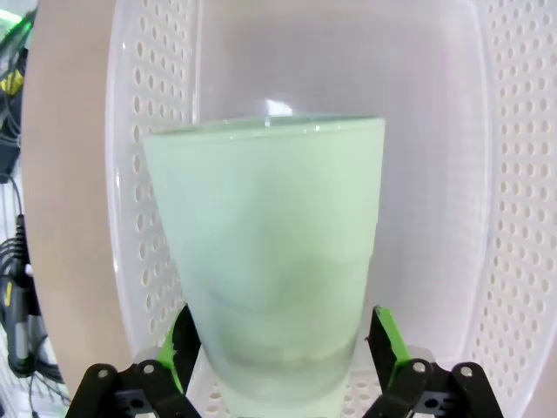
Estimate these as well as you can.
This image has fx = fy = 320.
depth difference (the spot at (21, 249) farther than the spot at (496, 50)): 160 millimeters
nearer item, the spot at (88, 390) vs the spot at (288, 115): The spot at (88, 390)
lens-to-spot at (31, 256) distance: 200 millimeters
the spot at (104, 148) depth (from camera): 189 millimeters
